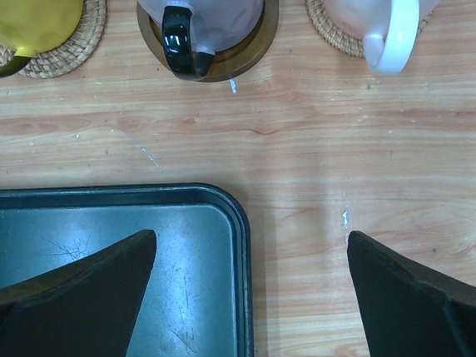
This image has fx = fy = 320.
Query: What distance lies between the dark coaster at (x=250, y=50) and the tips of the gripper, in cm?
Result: roughly 16.1 cm
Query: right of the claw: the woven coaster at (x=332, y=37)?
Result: yes
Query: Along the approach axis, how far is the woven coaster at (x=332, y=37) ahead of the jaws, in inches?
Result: Roughly 6.7 in ahead of the tips.
